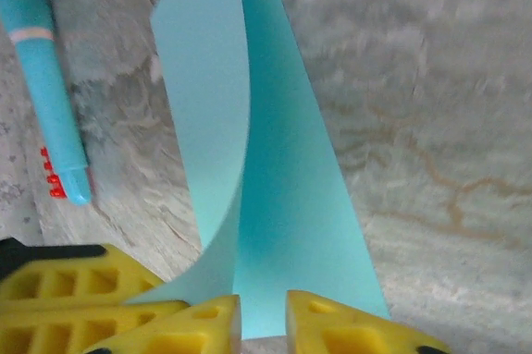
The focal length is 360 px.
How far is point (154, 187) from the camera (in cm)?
26.8
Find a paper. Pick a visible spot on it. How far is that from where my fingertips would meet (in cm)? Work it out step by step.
Where the fingertips would meet: pixel (264, 309), depth ≈ 9.3 cm
Paper: pixel (280, 232), depth ≈ 17.4 cm
Forward = object depth − fingertip depth = 17.4 − 9.3 = 8.1 cm
Right of the fingertips ≈ 0.9 cm
Down from the fingertips ≈ -0.7 cm
Total distance = √(forward² + right² + down²) = √(8.1² + 0.9² + (-0.7)²) = 8.2 cm
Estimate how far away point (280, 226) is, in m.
0.174
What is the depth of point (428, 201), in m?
0.119
